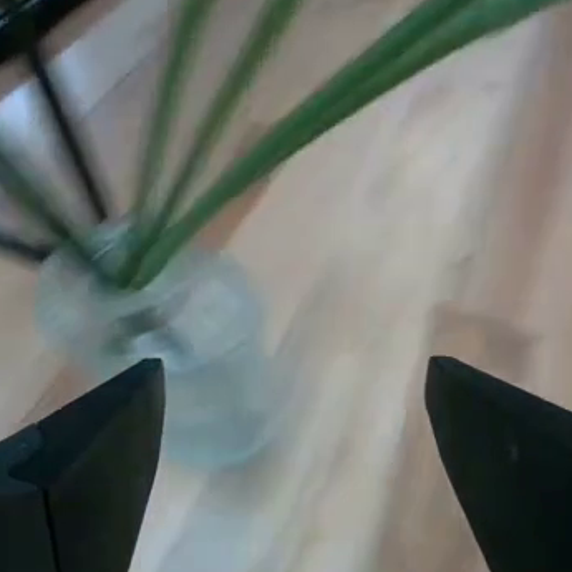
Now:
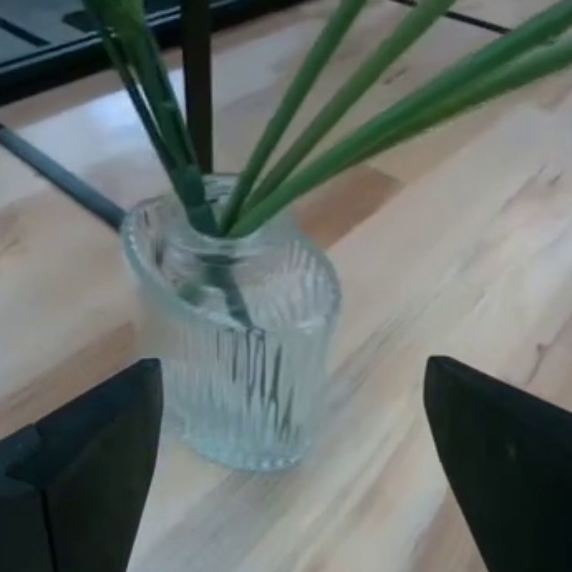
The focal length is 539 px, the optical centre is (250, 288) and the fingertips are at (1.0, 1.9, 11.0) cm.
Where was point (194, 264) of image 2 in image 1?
[111, 328]
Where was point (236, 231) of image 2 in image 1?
[138, 280]
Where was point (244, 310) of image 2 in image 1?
[179, 340]
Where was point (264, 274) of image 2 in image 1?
[185, 303]
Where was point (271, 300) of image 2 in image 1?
[200, 325]
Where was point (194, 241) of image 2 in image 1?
[104, 308]
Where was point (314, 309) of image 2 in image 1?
[242, 327]
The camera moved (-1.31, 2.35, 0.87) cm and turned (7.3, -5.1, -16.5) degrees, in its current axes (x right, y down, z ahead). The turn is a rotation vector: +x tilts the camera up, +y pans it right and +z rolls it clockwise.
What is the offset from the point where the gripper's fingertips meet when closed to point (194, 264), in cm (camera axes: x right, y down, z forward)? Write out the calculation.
In image 1: (111, 328)
Lens distortion: small
Without the rotation = (111, 328) rotated by (-7.3, 5.1, 16.5) degrees = (144, 361)
Disparity in y = 361 - 264 = 97 px
Pixels from centre = 361 - 288 = 73 px
Depth = (focal length × move down - pixels from centre × move ahead) / disparity = (539 × 2.35 - 73 × 0.87) / 97 = (1266.65 - 63.51) / 97 = 1203.14 / 97 = 12.4 cm
Right of the camera = (x - centre x) × depth / focal length = (194 - 250) × 12.4 / 539 = -1.3 cm
Down from the camera = (y - centre y) × depth / focal length = (264 - 288) × 12.4 / 539 = -0.6 cm
From the fingertips = (right, down, depth) - fingertips = (-1.3, -0.6, 12.4) - (1.0, 1.9, 11.0) = (-2.3, -2.5, 1.4) cm
Between the fingers? no
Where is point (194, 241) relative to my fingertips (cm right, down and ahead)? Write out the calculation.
In image 1: (104, 308)
Lens distortion: small
Without the rotation = (104, 308) rotated by (-7.3, 5.1, 16.5) degrees = (143, 340)
Disparity in y = 340 - 241 = 99 px
Pixels from centre = 340 - 288 = 52 px
Depth = (focal length × move down - pixels from centre × move ahead) / disparity = (539 × 2.35 - 52 × 0.87) / 99 = (1266.65 - 45.24) / 99 = 1221.41 / 99 = 12.3 cm
Right of the camera = (x - centre x) × depth / focal length = (194 - 250) × 12.3 / 539 = -1.3 cm
Down from the camera = (y - centre y) × depth / focal length = (241 - 288) × 12.3 / 539 = -1.1 cm
From the fingertips = (right, down, depth) - fingertips = (-1.3, -1.1, 12.3) - (1.0, 1.9, 11.0) = (-2.3, -3.0, 1.3) cm
Between the fingers? no
